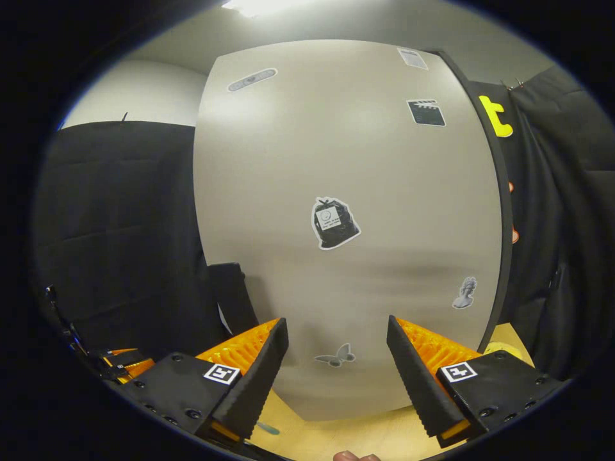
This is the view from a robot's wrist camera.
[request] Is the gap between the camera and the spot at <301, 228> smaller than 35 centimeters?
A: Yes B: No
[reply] A
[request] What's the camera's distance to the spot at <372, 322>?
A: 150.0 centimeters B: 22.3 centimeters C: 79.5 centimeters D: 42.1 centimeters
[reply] B
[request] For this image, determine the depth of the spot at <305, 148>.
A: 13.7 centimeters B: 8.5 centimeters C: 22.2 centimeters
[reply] C
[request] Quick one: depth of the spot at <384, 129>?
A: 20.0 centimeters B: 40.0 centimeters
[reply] A
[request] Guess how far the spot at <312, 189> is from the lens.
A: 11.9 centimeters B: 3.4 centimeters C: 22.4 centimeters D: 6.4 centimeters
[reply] C
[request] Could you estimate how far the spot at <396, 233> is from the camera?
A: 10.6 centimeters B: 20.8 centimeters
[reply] B
